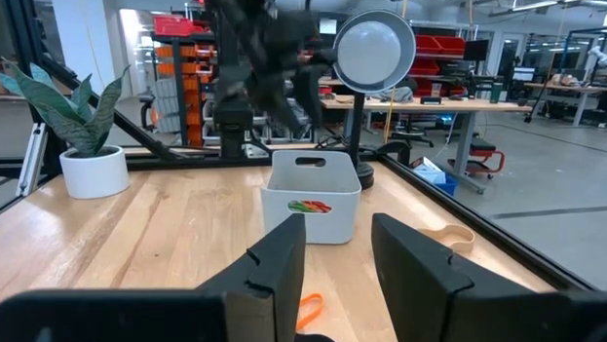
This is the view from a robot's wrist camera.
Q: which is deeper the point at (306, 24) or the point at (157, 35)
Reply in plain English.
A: The point at (157, 35) is the more distant one.
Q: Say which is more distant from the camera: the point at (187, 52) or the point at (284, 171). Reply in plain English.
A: The more distant is the point at (187, 52).
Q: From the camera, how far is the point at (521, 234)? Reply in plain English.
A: Depth: 2.12 m.
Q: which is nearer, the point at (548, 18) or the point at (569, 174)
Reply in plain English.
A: That's the point at (569, 174).
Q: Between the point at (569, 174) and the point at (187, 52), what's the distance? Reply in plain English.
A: It comes to 3.94 m.
